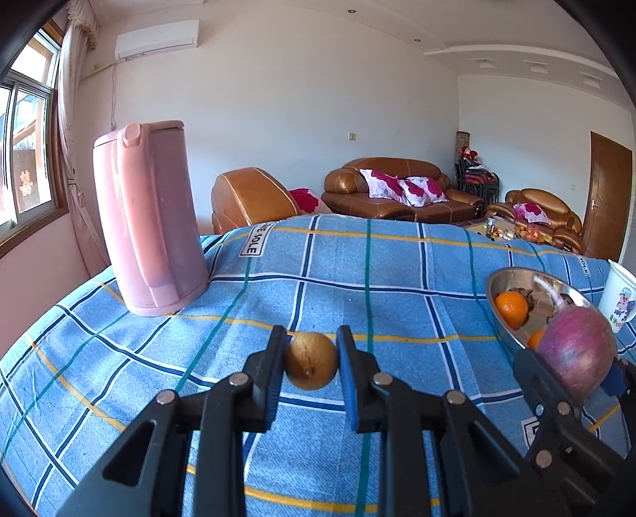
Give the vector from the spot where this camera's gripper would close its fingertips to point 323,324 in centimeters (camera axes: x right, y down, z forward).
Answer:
(1.3, 1.9, 11.8)

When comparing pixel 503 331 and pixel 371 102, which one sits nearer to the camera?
pixel 503 331

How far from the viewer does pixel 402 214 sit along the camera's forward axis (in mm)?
2017

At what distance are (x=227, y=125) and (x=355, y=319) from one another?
2.339 meters

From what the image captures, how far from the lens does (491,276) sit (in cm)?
25.7

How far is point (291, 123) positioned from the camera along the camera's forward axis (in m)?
2.164

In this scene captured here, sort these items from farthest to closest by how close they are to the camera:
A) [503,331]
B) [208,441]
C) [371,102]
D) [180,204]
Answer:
[371,102] → [180,204] → [503,331] → [208,441]

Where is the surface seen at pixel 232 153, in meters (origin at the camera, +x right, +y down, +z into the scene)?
(-0.745, -1.132, 2.041)

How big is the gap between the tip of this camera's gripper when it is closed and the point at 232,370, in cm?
10.5

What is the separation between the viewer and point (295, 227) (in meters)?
0.344

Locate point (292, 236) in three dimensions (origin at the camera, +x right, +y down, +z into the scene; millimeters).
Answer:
(-26, -50, 336)

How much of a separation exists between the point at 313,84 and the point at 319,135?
0.628m

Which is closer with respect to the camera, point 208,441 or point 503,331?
point 208,441

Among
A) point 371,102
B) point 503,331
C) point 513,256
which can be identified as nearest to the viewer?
point 503,331

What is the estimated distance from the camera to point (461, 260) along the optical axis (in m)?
0.296

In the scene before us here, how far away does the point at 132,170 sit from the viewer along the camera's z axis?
0.143 metres

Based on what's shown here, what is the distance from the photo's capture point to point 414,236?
1.055 ft

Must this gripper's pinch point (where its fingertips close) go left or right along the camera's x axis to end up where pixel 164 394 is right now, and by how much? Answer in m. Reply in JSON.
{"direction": "left", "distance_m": 0.047}

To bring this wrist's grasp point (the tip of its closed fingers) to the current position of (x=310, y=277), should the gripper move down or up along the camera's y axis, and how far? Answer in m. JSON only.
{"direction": "up", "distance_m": 0.028}

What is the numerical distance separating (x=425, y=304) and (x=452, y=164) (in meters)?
4.382

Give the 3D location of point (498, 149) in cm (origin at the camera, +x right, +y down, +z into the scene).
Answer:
(313.4, -204.5, 277.1)

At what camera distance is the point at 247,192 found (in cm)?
116.9

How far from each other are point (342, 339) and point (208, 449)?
0.073 m

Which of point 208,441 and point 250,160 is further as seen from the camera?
point 250,160

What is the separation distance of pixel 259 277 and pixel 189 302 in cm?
9.9

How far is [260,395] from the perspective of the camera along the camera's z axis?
0.069 m

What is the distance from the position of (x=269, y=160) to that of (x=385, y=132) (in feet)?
5.250
